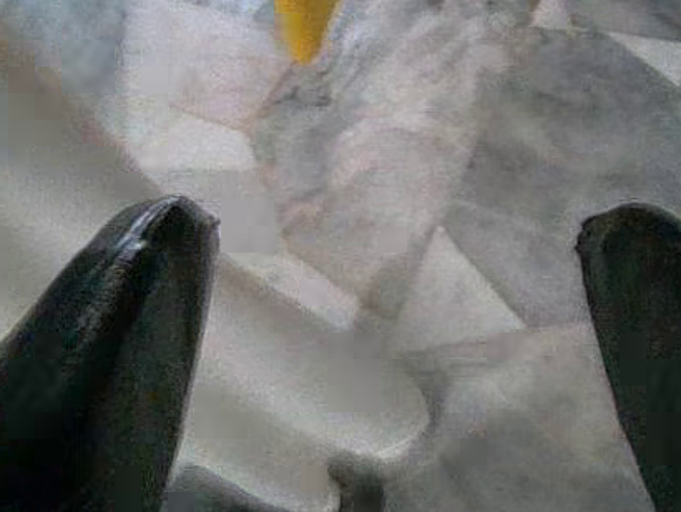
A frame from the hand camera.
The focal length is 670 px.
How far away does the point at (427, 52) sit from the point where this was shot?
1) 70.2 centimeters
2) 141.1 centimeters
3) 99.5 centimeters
3
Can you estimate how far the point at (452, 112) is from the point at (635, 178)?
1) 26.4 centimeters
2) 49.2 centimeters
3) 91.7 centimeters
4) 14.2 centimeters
1
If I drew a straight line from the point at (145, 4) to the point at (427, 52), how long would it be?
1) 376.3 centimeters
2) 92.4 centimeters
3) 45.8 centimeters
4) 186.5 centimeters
3
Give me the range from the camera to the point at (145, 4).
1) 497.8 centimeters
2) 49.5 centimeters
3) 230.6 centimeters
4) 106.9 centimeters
4
